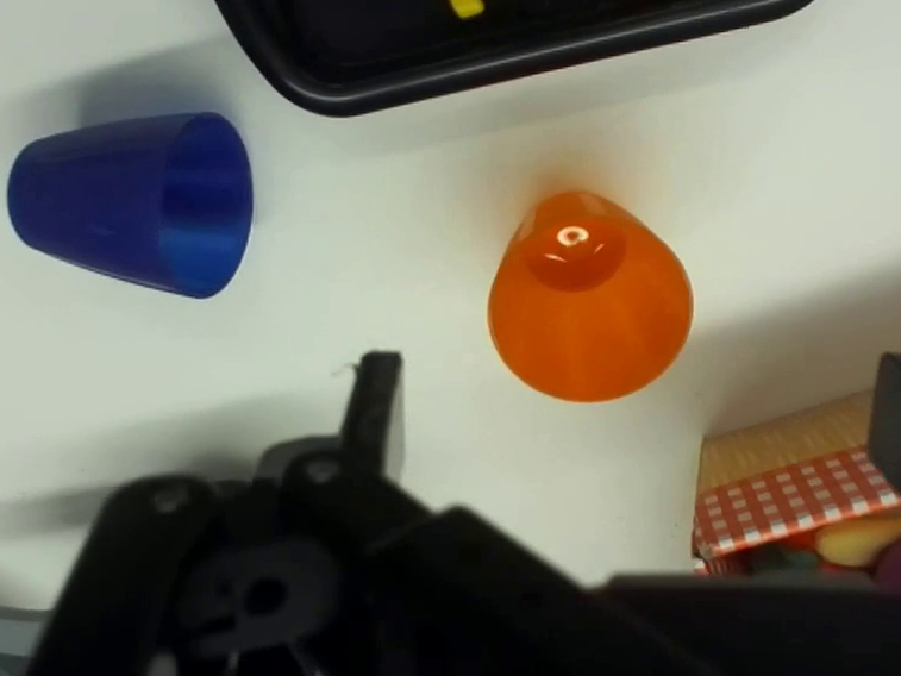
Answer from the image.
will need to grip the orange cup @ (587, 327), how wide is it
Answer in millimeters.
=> About 80 millimetres
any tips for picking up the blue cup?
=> Grip it gently around the sides so the thin plastic doesn't get squashed, and watch that it doesn't roll.
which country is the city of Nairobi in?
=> Kenya
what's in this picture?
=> A black gripper over a white surface with a blue cup, an orange cup, part of a black tray and a box with a red checkered pattern.
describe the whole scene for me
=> Two plastic cups, one blue and one orange, are on a white surface, with the blue one lying on its side. The edge of a black tray with something yellow in it shows at the top, and a box with a red and white checkered print is at the lower right. Dark gripper parts fill much of the bottom of the view.
